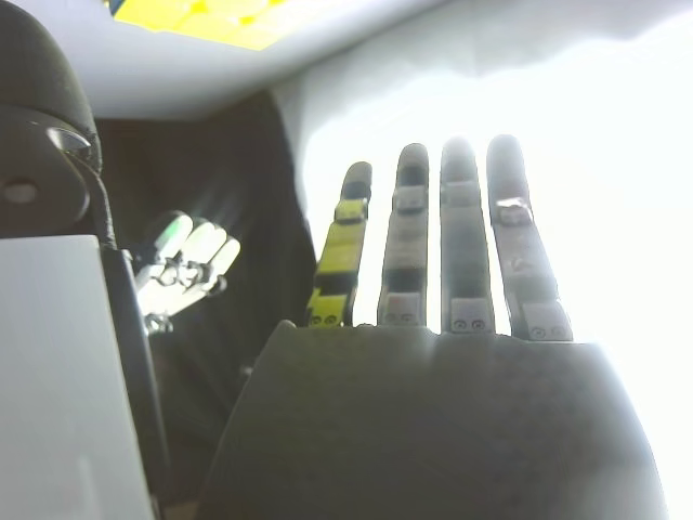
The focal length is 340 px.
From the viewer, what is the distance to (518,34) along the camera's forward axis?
1.126 feet

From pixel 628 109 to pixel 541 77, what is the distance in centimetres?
8.7

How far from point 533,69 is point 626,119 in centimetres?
10.3

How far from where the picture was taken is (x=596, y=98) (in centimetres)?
31.8

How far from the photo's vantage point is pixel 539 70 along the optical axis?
340 mm

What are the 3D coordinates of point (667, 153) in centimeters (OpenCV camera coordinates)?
(27.2, -10.0, 29.7)

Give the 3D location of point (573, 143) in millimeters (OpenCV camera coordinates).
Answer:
(207, -121, 337)

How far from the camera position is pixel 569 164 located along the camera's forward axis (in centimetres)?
34.2

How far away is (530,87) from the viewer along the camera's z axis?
34.8 cm

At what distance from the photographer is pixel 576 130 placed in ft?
1.094

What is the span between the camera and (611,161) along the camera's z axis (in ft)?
1.060

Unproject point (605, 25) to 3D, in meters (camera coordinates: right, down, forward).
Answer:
(0.220, -0.221, 0.301)

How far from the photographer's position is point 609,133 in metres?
0.319

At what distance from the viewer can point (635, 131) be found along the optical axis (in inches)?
12.10
